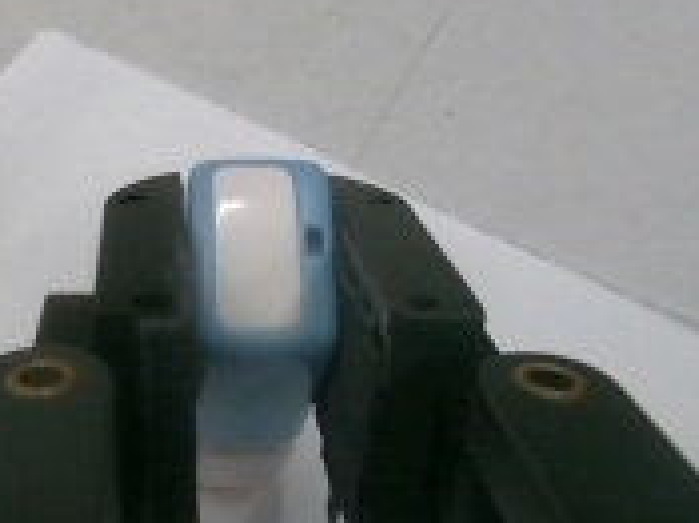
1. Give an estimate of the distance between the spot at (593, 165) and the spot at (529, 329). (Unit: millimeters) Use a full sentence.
The distance separating the spot at (593, 165) and the spot at (529, 329) is roughly 39 mm.
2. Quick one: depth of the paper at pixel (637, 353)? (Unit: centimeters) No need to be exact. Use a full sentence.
The range from the camera to the paper at pixel (637, 353) is 15 cm.
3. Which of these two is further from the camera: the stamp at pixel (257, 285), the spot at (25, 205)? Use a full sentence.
In this photo, of the stamp at pixel (257, 285) and the spot at (25, 205), the more distant one is the spot at (25, 205).
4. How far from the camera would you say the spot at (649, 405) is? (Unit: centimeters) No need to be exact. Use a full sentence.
From where the picture was taken, the spot at (649, 405) is about 15 cm away.
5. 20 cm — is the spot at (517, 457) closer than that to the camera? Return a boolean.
True
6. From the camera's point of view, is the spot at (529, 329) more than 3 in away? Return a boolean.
True
